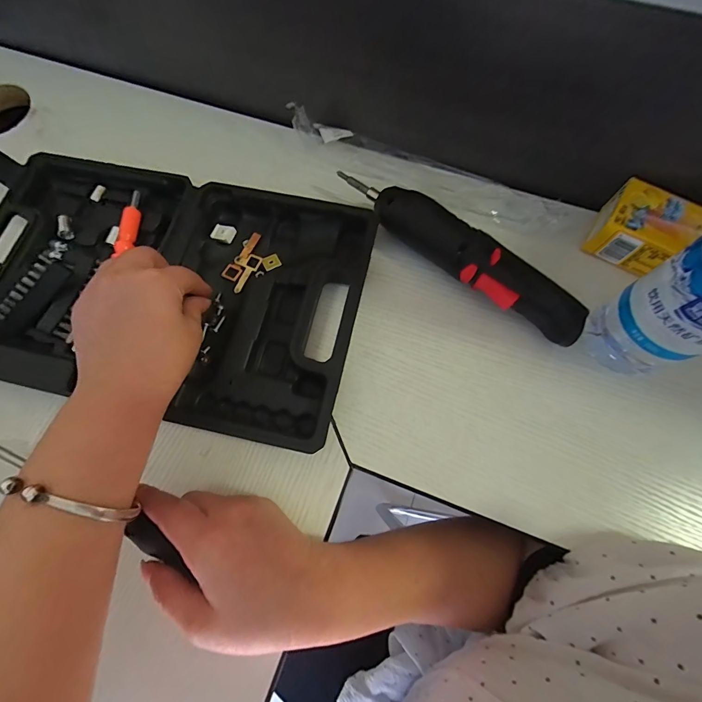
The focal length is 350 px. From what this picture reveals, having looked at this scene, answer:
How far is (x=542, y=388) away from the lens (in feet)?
0.933

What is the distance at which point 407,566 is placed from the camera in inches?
9.38

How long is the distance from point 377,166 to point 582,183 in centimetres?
19.8

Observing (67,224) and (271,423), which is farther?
(67,224)

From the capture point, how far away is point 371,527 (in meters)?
0.573

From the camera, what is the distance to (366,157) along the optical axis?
34.8 centimetres

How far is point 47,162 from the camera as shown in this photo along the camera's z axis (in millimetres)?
340

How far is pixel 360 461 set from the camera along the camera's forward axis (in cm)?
27.0

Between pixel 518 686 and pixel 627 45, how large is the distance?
49.1cm

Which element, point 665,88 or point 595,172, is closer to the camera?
point 665,88

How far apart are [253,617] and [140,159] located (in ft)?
1.442

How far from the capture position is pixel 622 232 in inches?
11.18

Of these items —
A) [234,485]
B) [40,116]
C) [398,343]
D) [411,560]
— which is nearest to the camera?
[411,560]

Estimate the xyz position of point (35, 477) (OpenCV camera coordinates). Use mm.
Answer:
(-151, 61, 169)

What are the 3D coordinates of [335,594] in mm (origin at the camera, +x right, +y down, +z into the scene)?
(-9, 144, 207)

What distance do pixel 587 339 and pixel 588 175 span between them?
0.160 m

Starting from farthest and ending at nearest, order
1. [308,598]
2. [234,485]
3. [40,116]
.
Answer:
1. [40,116]
2. [234,485]
3. [308,598]

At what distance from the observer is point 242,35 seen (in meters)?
0.330

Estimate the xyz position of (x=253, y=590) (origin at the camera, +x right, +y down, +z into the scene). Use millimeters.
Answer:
(-52, 129, 189)

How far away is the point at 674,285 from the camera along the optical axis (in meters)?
0.206

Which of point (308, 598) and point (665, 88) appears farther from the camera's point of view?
point (665, 88)

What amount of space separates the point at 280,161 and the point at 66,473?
32.8 centimetres

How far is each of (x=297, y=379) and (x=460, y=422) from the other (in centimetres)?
13.4
